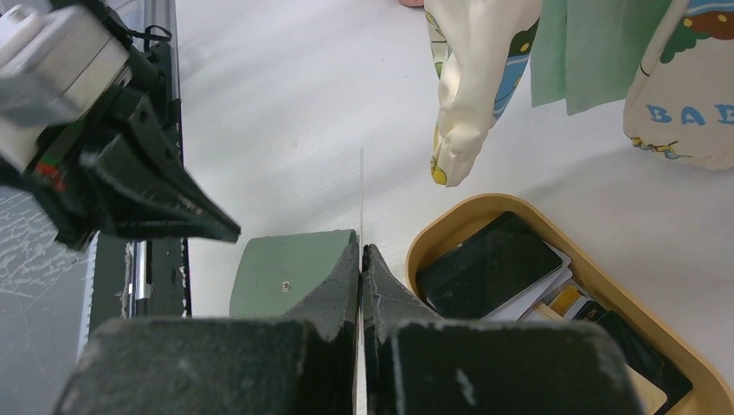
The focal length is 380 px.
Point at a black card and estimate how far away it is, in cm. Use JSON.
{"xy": [503, 259], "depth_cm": 25.5}
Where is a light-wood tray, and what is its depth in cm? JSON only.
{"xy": [661, 337], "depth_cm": 20.2}
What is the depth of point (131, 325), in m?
0.034
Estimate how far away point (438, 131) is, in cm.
18.0
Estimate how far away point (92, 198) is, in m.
0.207
